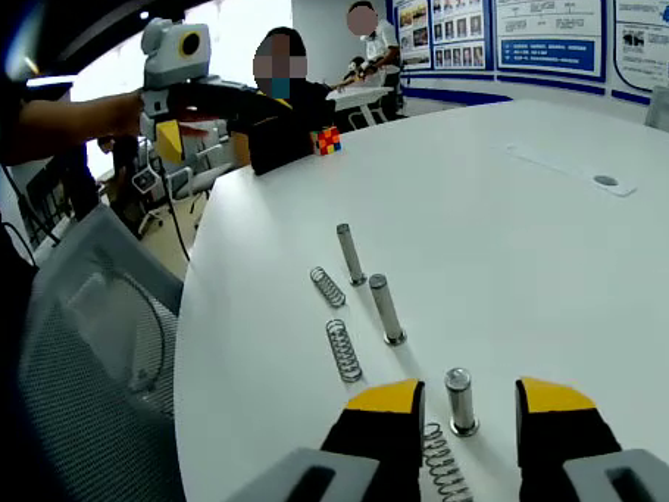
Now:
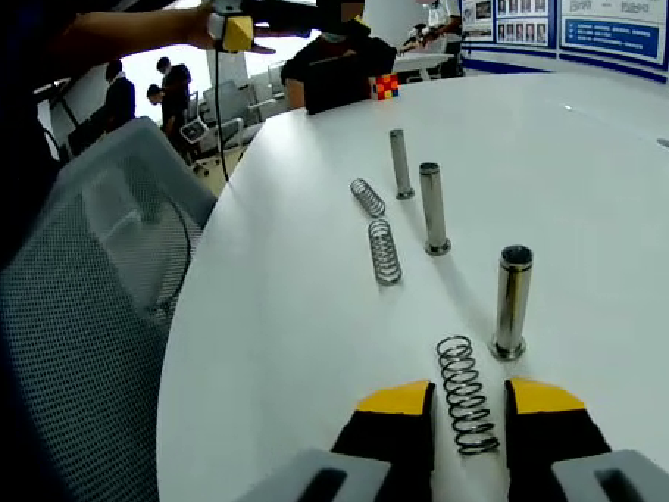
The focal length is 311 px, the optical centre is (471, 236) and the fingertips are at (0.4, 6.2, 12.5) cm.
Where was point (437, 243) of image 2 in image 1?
[393, 335]
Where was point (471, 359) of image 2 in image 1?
[442, 440]
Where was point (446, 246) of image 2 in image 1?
[402, 337]
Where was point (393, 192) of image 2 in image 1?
[347, 277]
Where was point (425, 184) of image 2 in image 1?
[376, 294]
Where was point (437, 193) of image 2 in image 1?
[387, 297]
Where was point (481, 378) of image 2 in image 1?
[453, 454]
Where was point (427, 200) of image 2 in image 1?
[378, 303]
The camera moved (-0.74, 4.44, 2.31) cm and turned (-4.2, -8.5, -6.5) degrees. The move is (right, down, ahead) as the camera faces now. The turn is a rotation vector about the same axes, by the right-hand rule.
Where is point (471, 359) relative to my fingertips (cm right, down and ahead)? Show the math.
Match in image 1: (442, 440)
Lens distortion: too large to triangulate
Depth by eye: about 13.5 cm
Right of the camera: about 0.0 cm
Down from the camera: about 5.7 cm
From the fingertips = (right, down, depth) - fingertips = (0.0, 5.7, 13.5) - (0.4, 6.2, 12.5) = (-0.4, -0.5, 1.0) cm
Would closing now pinch that exact spot? maybe
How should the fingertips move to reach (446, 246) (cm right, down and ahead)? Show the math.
Match in image 1: (402, 337)
Lens distortion: small
Without the rotation = (402, 337) rotated by (4.2, 8.5, 6.5) degrees = (441, 305)
Parallax in y = 305 - 246 = 59 px
Pixels from centre = 305 - 236 = 69 px
Depth = (focal length * move down - pixels from centre * move ahead) / parallax = (311 * 4.44 - 69 * 2.31) / 59 = (1380.84 - 159.39) / 59 = 1221.45 / 59 = 20.7 cm
Right of the camera = (x - centre x) * depth / focal length = (446 - 471) * 20.7 / 311 = -1.7 cm
Down from the camera = (y - centre y) * depth / focal length = (246 - 236) * 20.7 / 311 = 0.7 cm
From the fingertips = (right, down, depth) - fingertips = (-1.7, 0.7, 20.7) - (0.4, 6.2, 12.5) = (-2.1, -5.5, 8.2) cm
Would closing now pinch that exact spot? no
